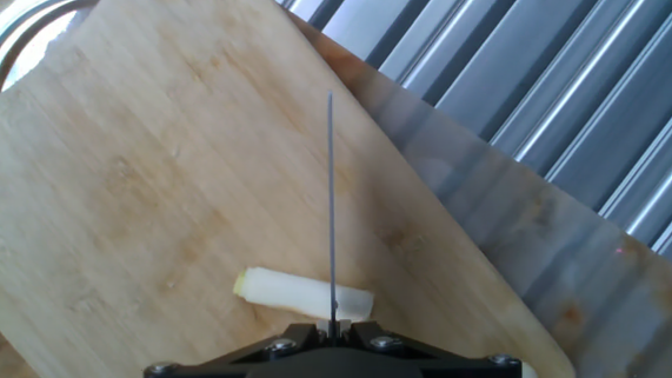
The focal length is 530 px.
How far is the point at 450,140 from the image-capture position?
31.2 cm

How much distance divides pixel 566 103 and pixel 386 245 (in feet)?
0.45

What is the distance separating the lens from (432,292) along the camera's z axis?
0.985ft

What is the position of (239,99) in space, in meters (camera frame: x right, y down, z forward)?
(-0.053, -0.049, 0.292)

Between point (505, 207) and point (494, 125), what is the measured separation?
4.9 cm

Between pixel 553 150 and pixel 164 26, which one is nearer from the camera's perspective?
pixel 164 26

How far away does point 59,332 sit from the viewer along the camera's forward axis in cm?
30.0

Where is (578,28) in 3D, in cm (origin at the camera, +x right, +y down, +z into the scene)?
(14.2, -9.4, 30.9)

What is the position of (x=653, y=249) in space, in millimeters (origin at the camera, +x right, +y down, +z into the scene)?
(190, 36, 317)

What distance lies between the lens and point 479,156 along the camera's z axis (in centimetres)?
31.3

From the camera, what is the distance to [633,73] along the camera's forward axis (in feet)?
1.02

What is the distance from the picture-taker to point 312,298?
0.960 feet

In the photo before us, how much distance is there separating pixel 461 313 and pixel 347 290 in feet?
0.22

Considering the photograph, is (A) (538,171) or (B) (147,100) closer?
(B) (147,100)

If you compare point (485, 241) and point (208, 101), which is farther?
point (485, 241)

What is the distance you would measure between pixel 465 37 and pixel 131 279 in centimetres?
23.5

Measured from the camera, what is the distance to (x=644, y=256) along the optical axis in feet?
1.04

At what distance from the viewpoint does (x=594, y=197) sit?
316 mm

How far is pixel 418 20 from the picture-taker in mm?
309

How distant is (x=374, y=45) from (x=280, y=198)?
0.10m

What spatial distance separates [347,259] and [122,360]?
0.451ft
